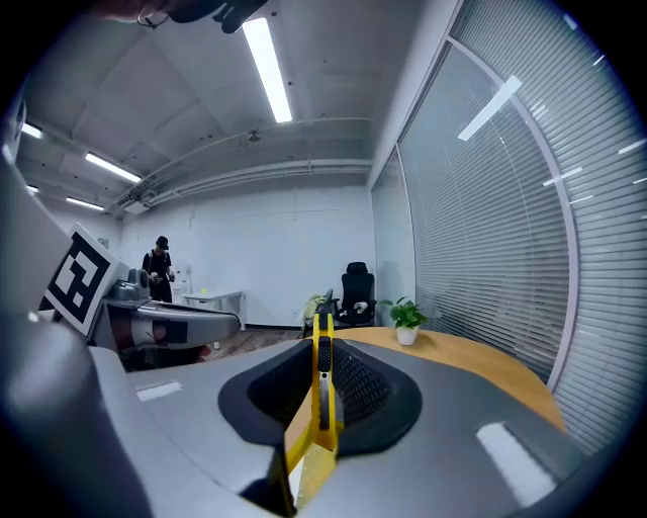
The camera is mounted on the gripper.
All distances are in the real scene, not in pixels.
The estimated distance from pixel (289, 255) to pixel (306, 258) is 1 ft.
Seen from the camera, pixel (207, 142) lies at a depth of 6 ft.
The range from the camera to pixel (220, 285) is 9 ft.
Pixel (227, 206) and pixel (253, 309) are 7 ft apart.
